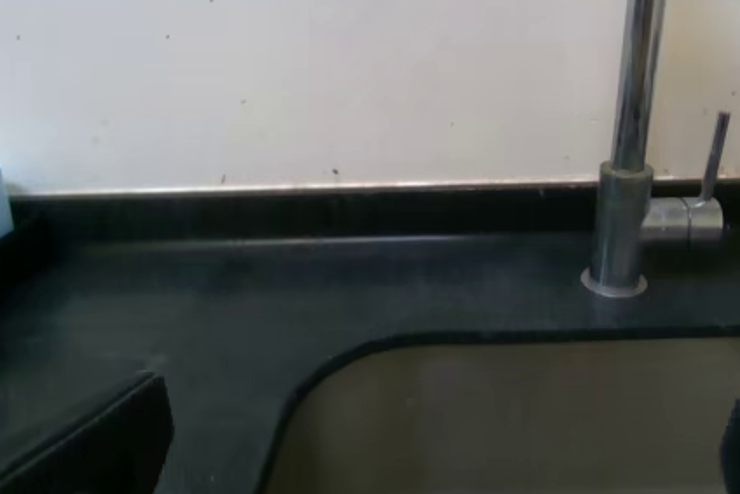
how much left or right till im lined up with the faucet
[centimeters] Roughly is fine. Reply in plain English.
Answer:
Probably 13 cm right.
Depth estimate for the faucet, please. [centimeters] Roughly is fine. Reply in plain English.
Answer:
I'd say 39 cm.
